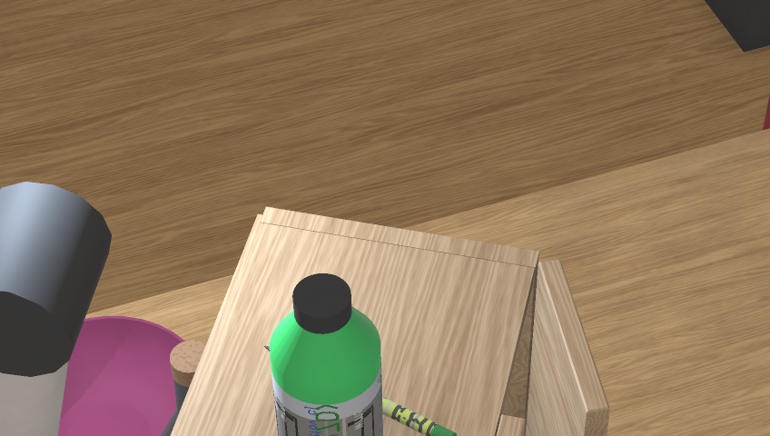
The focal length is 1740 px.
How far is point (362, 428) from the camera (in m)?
0.935
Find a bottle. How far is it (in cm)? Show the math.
Position in the image: (326, 364)
Opposite edges: (270, 356), (380, 353)
Span in pixels = sqrt((380 - 270)^2 + (356 - 353)^2) = 110 px
Physical span: about 5.8 cm
Distance = focal length * physical span / span in pixels = 1740 * 5.8 / 110 = 91.7 cm
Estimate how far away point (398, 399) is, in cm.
100.8
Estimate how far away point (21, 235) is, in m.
1.032
